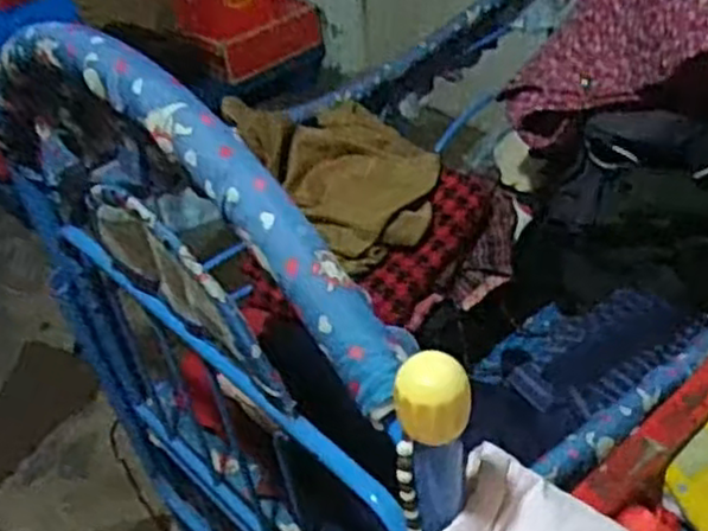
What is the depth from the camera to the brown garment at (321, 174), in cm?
114.2
